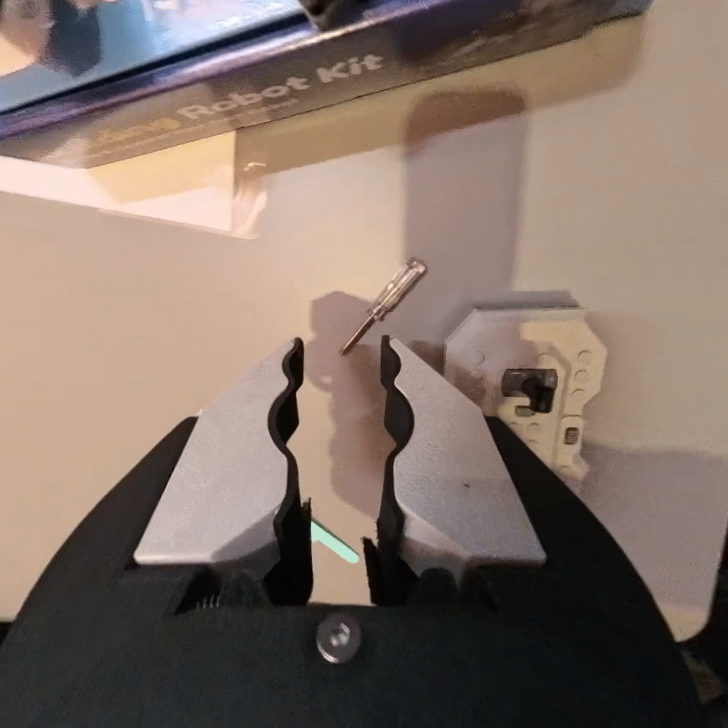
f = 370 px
Depth to the desk at (45,369), please. In mm, please. 216
Distance, the spot at (697,103) to the desk at (45,369), in mm? 343
Give an estimate of the distance between the spot at (225,456) and the spot at (471,119). In mm, please. 162
Is the spot at (471,119) more than 120 millimetres from where the picture was taken? True or false? true
